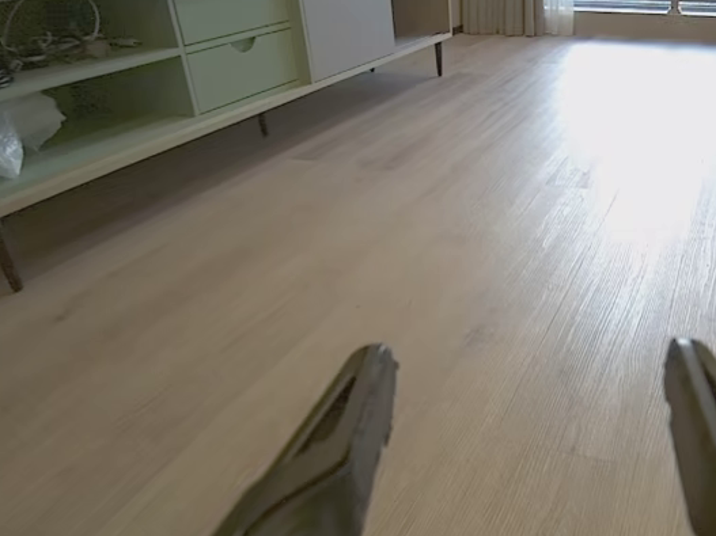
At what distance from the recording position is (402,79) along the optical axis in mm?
2611

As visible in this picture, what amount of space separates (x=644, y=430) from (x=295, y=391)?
0.473m

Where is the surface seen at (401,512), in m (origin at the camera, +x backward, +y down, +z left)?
(-0.755, 0.269, -0.049)

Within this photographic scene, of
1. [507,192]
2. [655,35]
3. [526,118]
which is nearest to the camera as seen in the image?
[507,192]

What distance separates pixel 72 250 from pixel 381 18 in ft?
3.784

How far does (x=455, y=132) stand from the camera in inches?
77.89

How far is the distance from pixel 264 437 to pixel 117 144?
2.676 ft

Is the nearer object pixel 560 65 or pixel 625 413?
pixel 625 413

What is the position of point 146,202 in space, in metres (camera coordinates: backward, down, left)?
(-1.691, -0.149, 0.468)

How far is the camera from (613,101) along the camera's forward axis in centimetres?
215.2

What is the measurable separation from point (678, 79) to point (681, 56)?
0.438 metres

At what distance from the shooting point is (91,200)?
1739 millimetres

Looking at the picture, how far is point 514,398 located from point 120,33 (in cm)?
116.8

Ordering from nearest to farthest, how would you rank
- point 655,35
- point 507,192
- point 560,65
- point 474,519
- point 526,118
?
point 474,519
point 507,192
point 526,118
point 560,65
point 655,35

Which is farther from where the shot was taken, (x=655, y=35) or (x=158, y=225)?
(x=655, y=35)

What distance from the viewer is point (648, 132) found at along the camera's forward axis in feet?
5.982

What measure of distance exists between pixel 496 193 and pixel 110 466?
0.952 metres

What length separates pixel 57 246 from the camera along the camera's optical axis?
152.9 centimetres

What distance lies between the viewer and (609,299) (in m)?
1.066

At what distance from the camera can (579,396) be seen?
2.848 feet

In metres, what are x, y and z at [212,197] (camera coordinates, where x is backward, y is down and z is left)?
(-1.685, -0.164, 0.325)

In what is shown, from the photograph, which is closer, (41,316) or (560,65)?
(41,316)

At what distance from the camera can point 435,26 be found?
2.491 m
